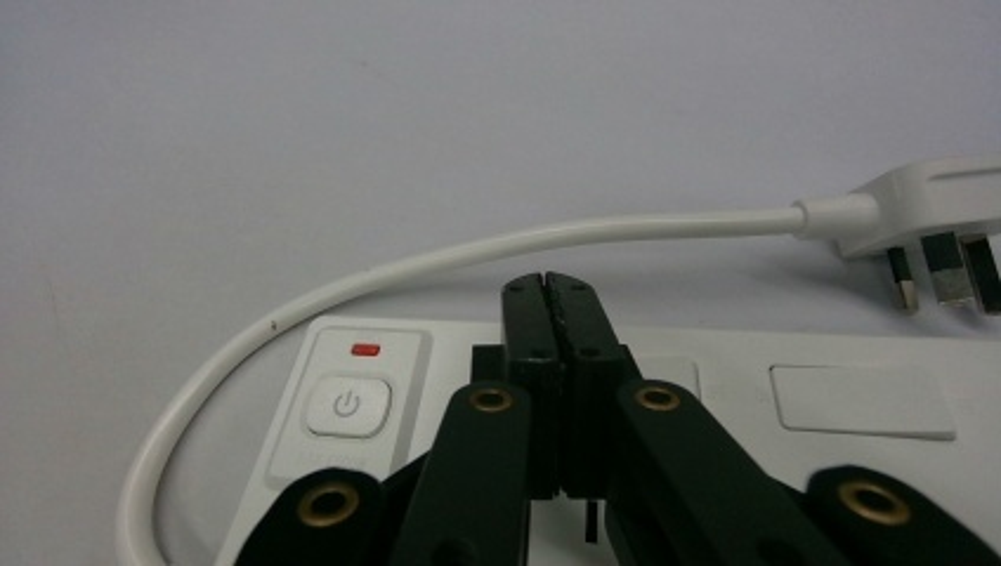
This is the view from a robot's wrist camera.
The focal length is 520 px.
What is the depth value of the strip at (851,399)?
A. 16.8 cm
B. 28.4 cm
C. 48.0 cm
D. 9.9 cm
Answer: D. 9.9 cm
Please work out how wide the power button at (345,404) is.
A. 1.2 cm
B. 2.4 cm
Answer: A. 1.2 cm
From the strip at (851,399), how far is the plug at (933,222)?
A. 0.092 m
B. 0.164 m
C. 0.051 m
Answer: C. 0.051 m
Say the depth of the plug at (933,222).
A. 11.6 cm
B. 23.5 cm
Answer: A. 11.6 cm
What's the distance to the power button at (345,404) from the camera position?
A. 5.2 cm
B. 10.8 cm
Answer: B. 10.8 cm
